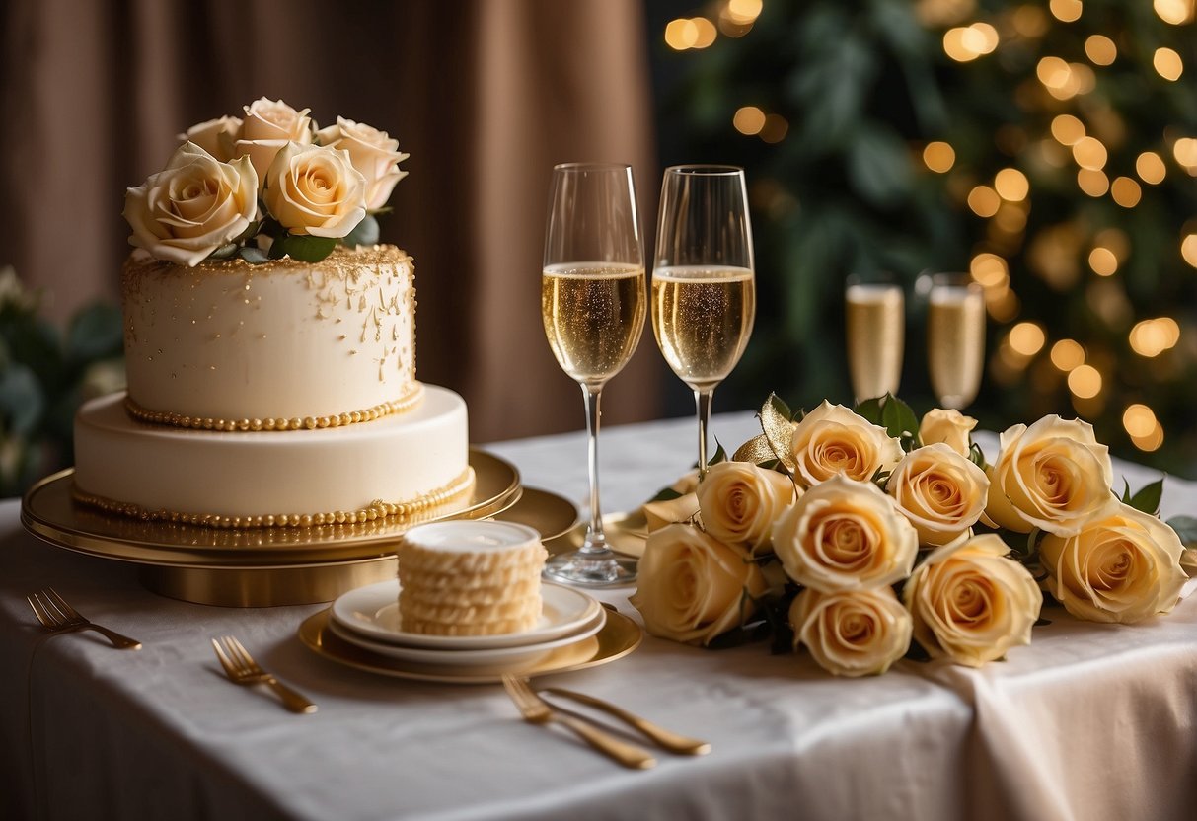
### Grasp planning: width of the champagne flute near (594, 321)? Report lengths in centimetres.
5.5 cm

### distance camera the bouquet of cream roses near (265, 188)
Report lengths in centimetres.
117.6 cm

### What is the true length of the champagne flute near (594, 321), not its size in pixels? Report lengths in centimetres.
23.8 cm

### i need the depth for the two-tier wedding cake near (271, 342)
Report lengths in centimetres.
119.8 cm

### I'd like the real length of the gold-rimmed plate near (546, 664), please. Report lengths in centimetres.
16.6 cm

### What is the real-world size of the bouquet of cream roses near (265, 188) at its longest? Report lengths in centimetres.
16.2 cm

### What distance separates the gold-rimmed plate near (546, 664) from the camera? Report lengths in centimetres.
102.8 cm

